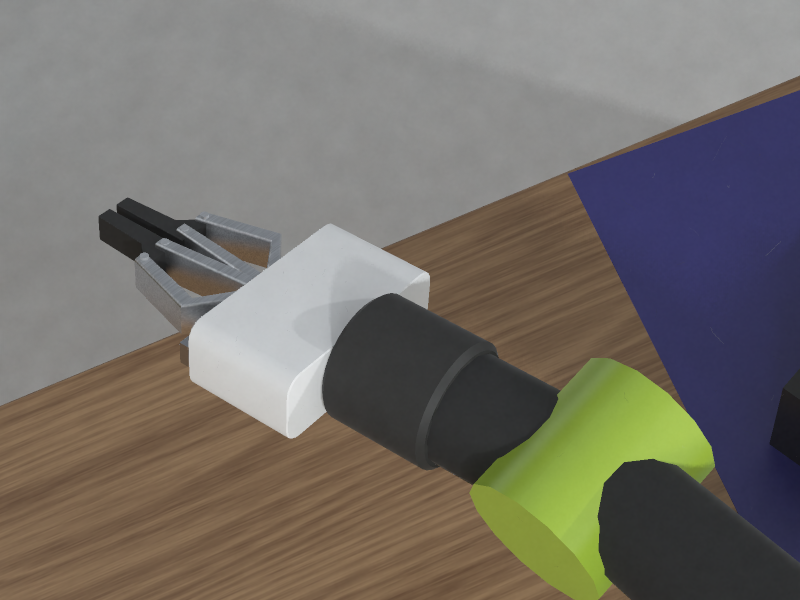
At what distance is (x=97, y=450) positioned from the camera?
39.99 inches

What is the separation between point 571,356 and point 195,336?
1.012 feet

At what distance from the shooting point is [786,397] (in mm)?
917

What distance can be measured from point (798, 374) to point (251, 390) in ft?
1.044

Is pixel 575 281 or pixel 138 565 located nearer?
pixel 138 565

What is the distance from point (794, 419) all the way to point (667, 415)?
0.233m

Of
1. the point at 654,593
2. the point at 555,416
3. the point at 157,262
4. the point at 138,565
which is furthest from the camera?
the point at 138,565

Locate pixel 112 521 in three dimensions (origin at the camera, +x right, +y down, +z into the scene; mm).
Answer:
(-170, 131, 992)

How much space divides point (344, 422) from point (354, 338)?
0.044 m

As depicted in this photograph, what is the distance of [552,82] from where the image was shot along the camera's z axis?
2223 mm

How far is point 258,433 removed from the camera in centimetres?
101.1

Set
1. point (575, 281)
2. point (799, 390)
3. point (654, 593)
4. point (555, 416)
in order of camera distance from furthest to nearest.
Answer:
point (575, 281), point (799, 390), point (555, 416), point (654, 593)

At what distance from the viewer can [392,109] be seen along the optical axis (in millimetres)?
2226

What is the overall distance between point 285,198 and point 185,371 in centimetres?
115.1

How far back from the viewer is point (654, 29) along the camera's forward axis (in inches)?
88.56

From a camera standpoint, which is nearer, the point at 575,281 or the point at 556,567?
the point at 556,567

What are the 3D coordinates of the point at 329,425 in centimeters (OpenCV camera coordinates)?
(-4.2, 7.5, 101.0)

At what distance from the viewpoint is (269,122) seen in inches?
87.97

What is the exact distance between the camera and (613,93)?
2.206 m

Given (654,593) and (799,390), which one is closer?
(654,593)

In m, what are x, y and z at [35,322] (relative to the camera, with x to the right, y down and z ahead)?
(-0.459, 0.028, 2.119)

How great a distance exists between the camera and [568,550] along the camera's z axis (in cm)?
70.2

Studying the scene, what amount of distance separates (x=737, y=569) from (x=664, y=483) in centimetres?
5.4
